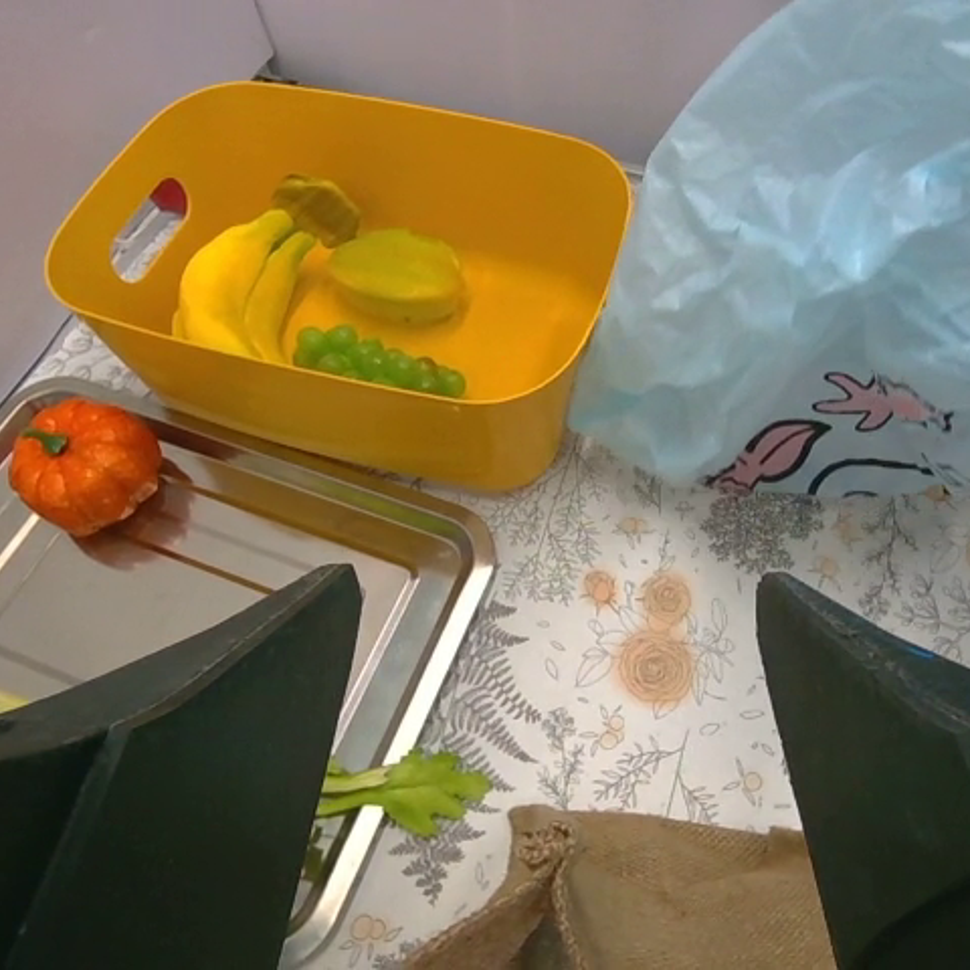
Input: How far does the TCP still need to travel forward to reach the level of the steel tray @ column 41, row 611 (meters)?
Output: I'd say 0.156m.
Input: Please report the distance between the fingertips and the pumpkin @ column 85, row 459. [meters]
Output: Something like 0.406m.
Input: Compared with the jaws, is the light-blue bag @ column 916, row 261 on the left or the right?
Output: Looks like right.
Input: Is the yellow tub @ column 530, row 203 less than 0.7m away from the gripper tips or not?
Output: Yes.
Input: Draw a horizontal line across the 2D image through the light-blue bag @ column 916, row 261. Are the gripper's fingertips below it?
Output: Yes.
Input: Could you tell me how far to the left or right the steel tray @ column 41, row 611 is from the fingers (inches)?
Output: About 11.9in to the left, I think.
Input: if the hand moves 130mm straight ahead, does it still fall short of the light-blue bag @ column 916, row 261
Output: Yes.
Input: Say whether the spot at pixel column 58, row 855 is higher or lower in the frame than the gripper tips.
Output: In the frame, the spot at pixel column 58, row 855 appears lower than the gripper tips.
